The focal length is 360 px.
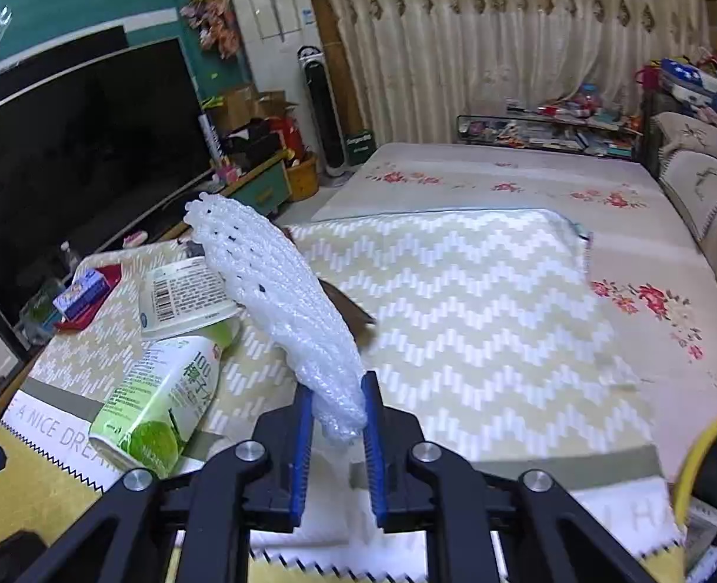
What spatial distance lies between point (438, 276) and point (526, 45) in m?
2.601

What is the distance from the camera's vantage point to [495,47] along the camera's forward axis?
2.011 meters

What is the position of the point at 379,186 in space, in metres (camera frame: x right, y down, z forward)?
(0.114, -0.550, 1.836)

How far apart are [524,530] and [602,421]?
0.178m

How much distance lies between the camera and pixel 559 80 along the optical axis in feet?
6.421

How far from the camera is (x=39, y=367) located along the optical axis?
0.991 feet

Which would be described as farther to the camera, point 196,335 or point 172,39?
point 172,39

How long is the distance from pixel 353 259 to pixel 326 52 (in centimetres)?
246.4

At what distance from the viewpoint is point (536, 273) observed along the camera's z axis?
277 mm

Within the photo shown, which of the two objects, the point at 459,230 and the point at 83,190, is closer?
the point at 459,230

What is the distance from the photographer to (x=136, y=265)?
407 mm

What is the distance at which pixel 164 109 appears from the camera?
4.914 ft

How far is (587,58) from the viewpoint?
172.6 centimetres

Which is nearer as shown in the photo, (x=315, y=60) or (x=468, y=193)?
(x=468, y=193)

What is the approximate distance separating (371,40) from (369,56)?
13.2cm

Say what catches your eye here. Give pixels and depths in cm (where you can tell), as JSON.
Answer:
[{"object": "table", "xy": [487, 291], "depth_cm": 28.2}, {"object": "white foam net", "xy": [275, 309]}]

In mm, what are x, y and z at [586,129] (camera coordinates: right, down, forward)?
(1483, -1033, 1819)

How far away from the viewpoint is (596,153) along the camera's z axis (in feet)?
5.826
